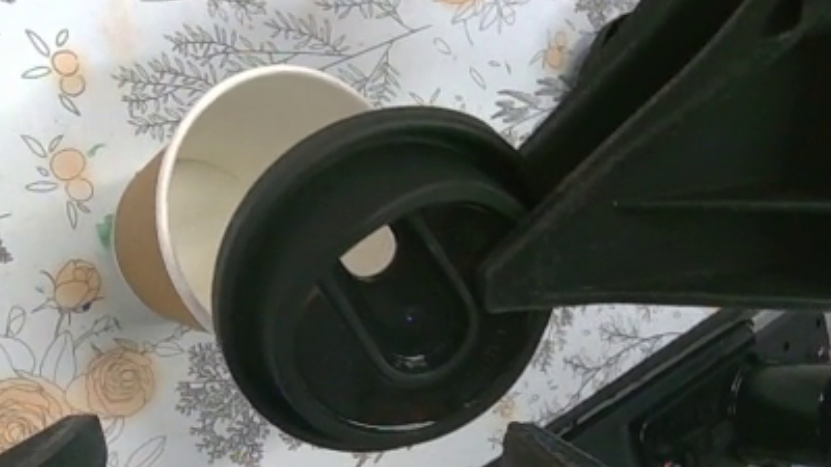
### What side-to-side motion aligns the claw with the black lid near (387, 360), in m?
Best guess: 0.020 m to the right.

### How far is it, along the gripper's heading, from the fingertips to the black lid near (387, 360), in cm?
Still 3.8 cm.

